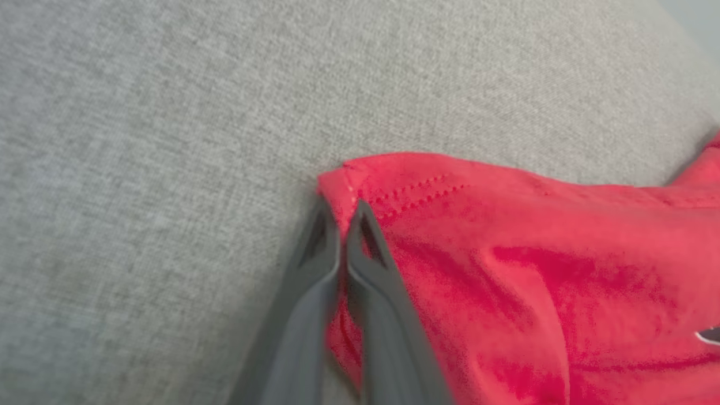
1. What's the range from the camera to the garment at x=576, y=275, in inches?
Somewhere near 4.5 in.
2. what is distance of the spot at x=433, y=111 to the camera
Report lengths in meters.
Somewhere near 0.122 m.
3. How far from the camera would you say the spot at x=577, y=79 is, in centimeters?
Estimated at 17.1 cm.
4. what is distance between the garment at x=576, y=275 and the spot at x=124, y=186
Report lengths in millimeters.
Roughly 119 mm.
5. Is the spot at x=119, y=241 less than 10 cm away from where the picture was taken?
Yes
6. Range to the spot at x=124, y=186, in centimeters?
Its depth is about 7.6 cm.
